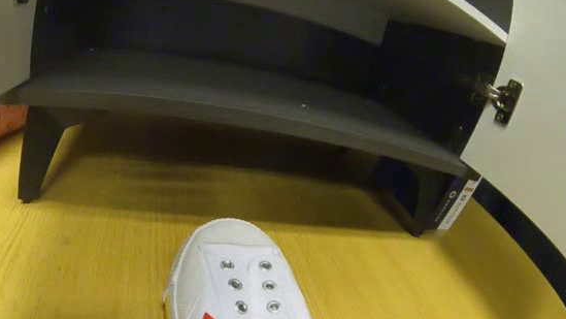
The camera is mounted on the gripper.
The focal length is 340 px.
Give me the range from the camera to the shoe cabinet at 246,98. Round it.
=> 12 inches
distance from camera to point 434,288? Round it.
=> 13 inches
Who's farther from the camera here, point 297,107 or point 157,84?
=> Point 297,107
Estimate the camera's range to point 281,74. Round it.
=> 19 inches
